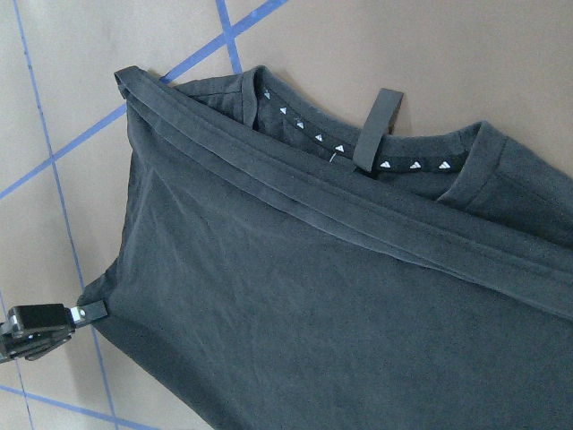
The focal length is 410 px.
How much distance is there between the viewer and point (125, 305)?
518 mm

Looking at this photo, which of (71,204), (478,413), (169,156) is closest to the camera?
(478,413)

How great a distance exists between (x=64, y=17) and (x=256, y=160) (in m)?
0.37

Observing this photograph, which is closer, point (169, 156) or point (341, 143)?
point (341, 143)

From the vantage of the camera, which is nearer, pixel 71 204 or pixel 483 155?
pixel 483 155

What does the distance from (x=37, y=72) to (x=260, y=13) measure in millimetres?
432

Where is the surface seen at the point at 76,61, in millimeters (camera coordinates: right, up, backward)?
(-265, 192, -520)

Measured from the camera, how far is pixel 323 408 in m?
0.34

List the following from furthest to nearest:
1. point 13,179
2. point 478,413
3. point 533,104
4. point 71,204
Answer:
point 13,179, point 71,204, point 478,413, point 533,104

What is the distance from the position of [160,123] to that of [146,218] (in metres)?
0.11

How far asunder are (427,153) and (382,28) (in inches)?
3.44

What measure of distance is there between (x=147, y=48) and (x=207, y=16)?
0.09 m

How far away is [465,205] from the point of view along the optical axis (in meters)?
0.25

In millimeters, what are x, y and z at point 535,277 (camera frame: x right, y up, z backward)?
(141, -36, -235)

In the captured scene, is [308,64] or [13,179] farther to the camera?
[13,179]

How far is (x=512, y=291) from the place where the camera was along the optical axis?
244 millimetres

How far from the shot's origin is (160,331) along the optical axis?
0.48m

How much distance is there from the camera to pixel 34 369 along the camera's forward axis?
0.77 m

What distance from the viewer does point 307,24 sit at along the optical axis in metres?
0.30

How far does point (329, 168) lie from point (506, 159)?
0.12m

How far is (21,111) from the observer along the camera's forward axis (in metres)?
0.65

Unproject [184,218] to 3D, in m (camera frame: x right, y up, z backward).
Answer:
(-0.105, -0.005, -0.423)

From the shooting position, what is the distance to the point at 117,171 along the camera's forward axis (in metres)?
0.50
